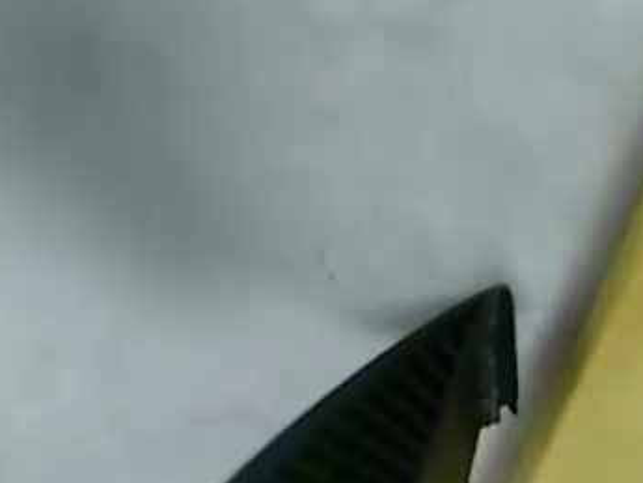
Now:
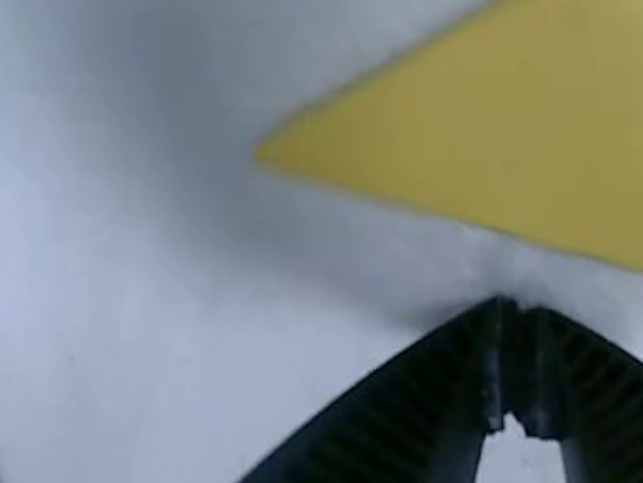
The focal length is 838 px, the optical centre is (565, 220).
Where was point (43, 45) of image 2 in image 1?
out of view
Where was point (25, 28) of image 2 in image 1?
out of view
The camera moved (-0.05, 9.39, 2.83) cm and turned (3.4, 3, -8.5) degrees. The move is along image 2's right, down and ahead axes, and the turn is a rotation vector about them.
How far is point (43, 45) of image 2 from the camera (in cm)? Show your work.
Same point in image 1: out of view, so can't triangulate
Depth ~ 11.5 cm
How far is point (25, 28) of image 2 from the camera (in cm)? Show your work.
Same point in image 1: out of view, so can't triangulate
Depth ~ 11.4 cm
